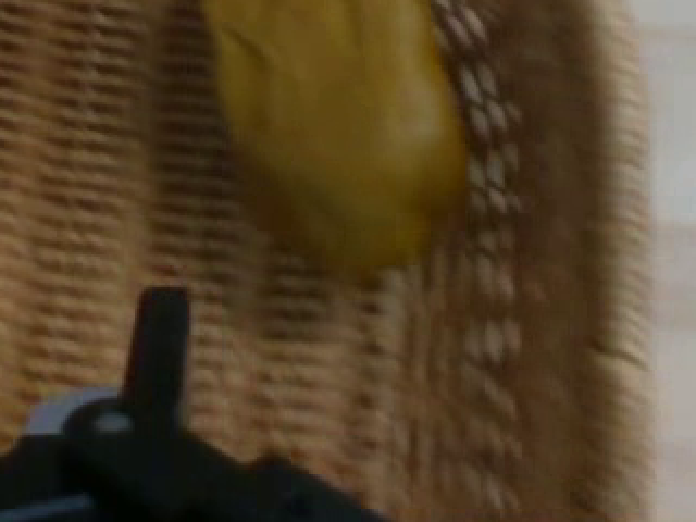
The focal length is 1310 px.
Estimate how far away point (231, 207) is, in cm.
31.7
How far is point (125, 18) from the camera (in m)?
0.334
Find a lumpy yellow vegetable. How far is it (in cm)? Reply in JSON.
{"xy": [336, 92], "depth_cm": 25.9}
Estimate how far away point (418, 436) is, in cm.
29.2
